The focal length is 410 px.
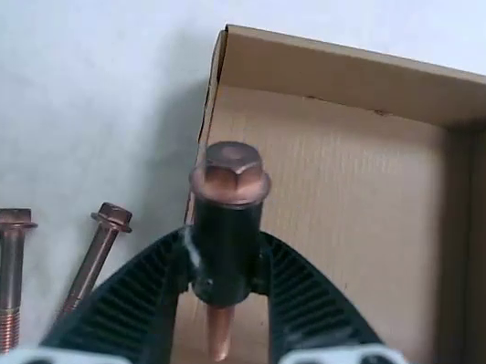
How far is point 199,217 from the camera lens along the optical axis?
0.373 feet

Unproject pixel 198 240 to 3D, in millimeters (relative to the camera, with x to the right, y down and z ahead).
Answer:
(-13, 17, 118)

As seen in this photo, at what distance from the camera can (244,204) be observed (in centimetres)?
10.8

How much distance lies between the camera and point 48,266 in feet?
0.68

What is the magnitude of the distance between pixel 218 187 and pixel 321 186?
4.97 inches

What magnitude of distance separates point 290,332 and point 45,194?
17.0cm

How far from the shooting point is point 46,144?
0.22 meters

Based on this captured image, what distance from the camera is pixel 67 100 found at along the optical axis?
0.723 feet

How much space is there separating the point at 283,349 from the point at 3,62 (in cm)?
21.8

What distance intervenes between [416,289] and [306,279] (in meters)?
0.14

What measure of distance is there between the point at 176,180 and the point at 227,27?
0.08 m

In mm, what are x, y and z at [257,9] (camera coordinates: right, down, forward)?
(9, -102, 242)

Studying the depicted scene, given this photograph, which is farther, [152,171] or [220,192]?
[152,171]

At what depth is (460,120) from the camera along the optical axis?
22.4 cm

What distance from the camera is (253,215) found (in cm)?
11.3

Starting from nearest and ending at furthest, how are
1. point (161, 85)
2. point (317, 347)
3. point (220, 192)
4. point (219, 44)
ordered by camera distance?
point (317, 347) < point (220, 192) < point (219, 44) < point (161, 85)

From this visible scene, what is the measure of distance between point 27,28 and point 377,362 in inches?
9.34

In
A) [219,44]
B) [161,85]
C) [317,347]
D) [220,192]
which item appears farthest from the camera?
[161,85]

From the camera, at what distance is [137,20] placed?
0.764 ft

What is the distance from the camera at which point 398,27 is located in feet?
0.82

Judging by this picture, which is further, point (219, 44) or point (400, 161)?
point (400, 161)

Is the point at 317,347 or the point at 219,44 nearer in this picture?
the point at 317,347

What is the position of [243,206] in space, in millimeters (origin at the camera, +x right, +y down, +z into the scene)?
(0, 7, 109)
